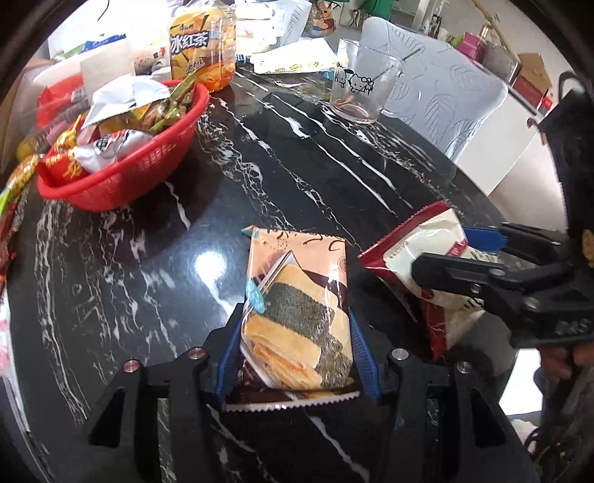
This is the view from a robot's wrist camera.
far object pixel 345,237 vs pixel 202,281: Pixel 345,237.
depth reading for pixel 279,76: 13.1 inches.
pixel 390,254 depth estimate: 5.0 inches.
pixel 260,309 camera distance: 4.1 inches.
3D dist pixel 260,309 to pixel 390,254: 3.2 inches.
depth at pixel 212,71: 9.3 inches.
